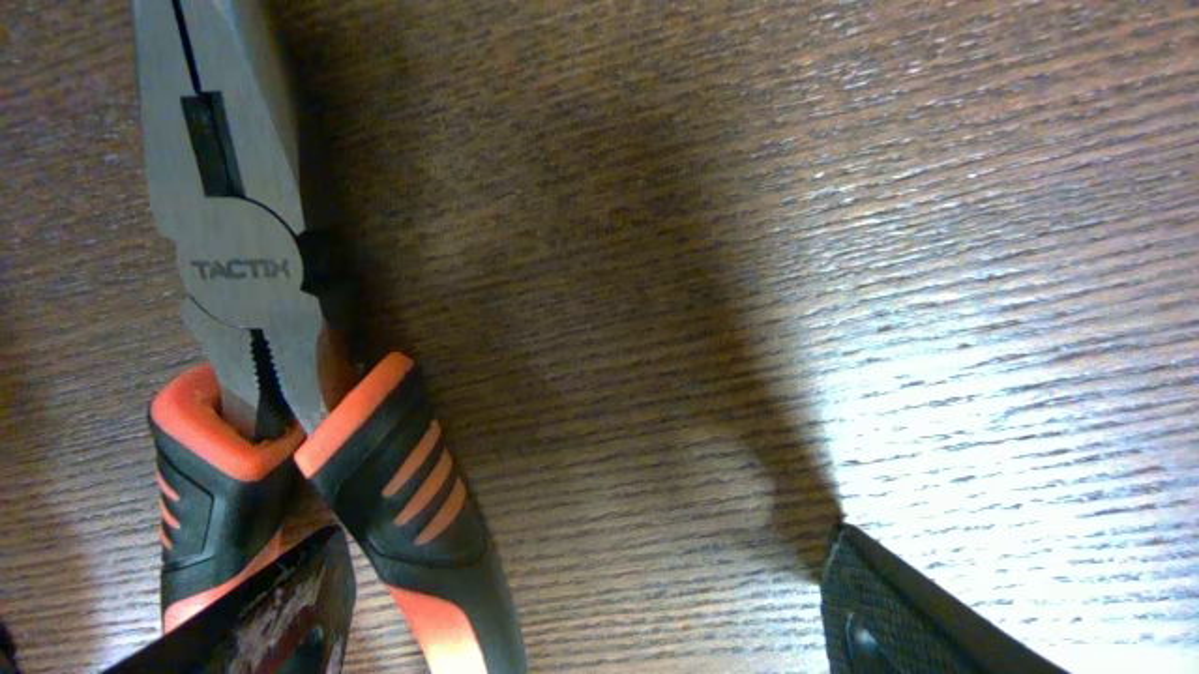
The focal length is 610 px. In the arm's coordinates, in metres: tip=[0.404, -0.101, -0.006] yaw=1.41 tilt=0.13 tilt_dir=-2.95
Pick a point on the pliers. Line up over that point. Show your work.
Pliers: at (276, 410)
Where the gripper would land: (593, 541)
Gap right in the picture ~ -0.043 m
Gap up in the picture ~ 0.026 m
Picture right, in the arm's axes = (cos(yaw), sin(yaw)) = (cos(1.41), sin(1.41)) = (0.160, 0.987)
Picture up, in the arm's axes = (-sin(yaw), cos(yaw)) = (-0.987, 0.160)
Move = gap right * picture right + gap up * picture up = -0.043 * (0.160, 0.987) + 0.026 * (-0.987, 0.160) = (-0.033, -0.038) m
Target = tip + move = (0.404, -0.101) + (-0.033, -0.038) = (0.371, -0.139) m
Distance to move = sqrt((-0.033)**2 + (-0.038)**2) = 0.050 m
Lined up before the move (within 0.02 m)? 0.050 >= 0.02, so no
